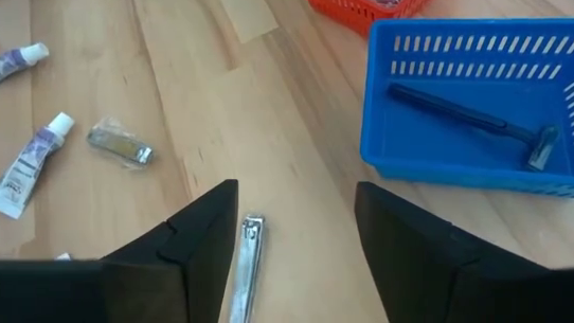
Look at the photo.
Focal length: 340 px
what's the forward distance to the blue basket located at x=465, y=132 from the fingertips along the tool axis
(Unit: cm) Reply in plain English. Along the gripper's pointing direction, the blue basket located at x=465, y=132 lies ahead of the fingertips by 14.2 cm.
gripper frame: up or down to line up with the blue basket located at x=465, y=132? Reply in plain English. To aim directly at the blue basket located at x=465, y=132, the end effector must shift, in its own frame, down.
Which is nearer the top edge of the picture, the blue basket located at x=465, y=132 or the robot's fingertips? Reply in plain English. The blue basket located at x=465, y=132 is closer to the top edge than the robot's fingertips.
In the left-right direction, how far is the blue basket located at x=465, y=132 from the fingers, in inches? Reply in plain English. I need to move sideways to line up with the blue basket located at x=465, y=132, and the move is 5.3 in right.
